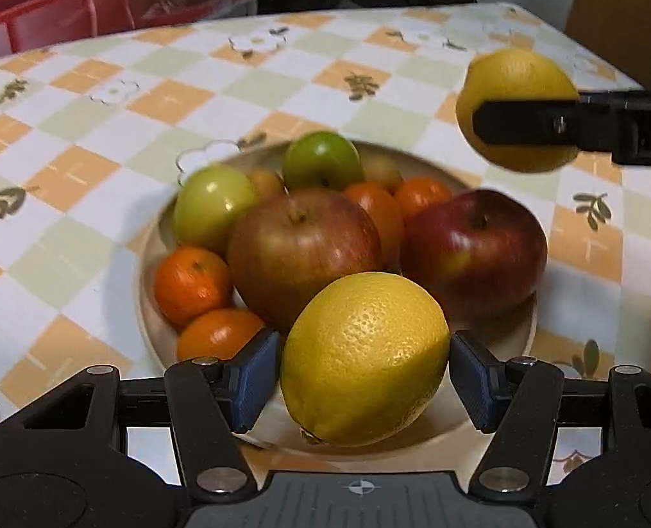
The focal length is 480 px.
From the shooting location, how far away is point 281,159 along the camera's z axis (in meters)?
0.284

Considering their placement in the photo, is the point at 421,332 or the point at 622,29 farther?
the point at 622,29

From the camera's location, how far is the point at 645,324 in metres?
0.246

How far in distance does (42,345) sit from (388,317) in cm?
18.8

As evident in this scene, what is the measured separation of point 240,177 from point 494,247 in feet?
0.403

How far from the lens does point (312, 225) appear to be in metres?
0.183

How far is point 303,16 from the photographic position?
1.639 feet

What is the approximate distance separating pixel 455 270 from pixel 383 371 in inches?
3.50

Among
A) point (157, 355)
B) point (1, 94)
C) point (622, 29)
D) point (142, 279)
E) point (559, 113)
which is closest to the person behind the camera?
point (559, 113)

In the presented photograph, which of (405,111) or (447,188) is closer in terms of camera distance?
(447,188)

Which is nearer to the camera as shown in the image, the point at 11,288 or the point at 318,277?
the point at 318,277

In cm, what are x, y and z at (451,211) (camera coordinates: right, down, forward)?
(5.6, -2.3, 20.9)

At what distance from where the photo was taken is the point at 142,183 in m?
0.298

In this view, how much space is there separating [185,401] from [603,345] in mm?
237

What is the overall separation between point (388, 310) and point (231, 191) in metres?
0.119

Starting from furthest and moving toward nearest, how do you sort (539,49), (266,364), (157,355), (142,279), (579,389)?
(539,49)
(142,279)
(157,355)
(266,364)
(579,389)

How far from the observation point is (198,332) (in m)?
0.184

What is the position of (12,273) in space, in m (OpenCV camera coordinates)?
(-0.186, 0.010, 0.241)

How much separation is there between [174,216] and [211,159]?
0.100 metres

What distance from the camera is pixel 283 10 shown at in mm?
1370

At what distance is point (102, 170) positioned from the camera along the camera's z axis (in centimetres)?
30.4

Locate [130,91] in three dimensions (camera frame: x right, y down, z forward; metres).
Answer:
(-0.171, -0.145, 0.372)

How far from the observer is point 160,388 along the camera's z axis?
100mm
